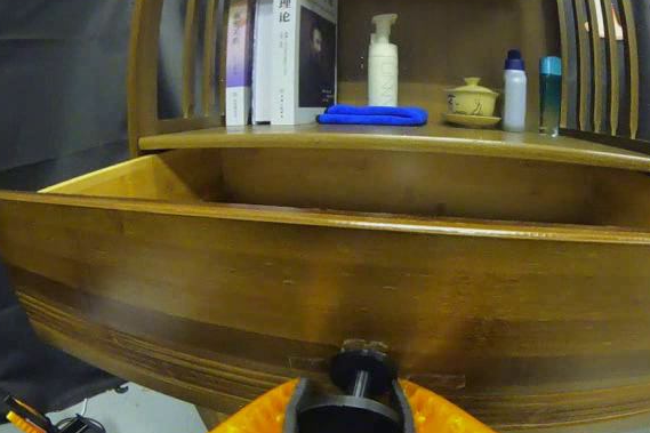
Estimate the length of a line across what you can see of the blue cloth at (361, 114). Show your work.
Actual size ≈ 14.0 cm
Edges: (322, 114), (426, 116)
Size in the image = √((426 − 322)² + (116 − 114)²) = 104 px
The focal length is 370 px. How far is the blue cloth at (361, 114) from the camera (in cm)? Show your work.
Distance = focal length × actual size / size in the image = 370 × 14.0 / 104 = 49.8 cm
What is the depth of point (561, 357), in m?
0.133
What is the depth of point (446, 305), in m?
0.130
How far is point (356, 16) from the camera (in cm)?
56.8
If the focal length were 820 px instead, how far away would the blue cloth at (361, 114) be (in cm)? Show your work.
Distance = focal length × actual size / size in the image = 820 × 14.0 / 104 = 110.4 cm
